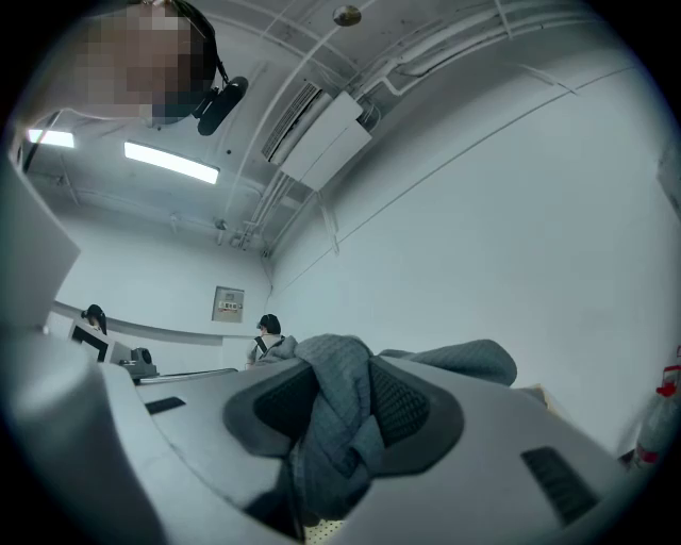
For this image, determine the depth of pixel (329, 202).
199.1 cm.
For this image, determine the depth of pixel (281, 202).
224.3 cm.
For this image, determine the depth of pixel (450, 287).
81.3 cm.
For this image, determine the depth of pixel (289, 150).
137.1 cm.
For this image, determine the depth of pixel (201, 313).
192.6 cm.
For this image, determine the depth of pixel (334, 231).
174.2 cm.
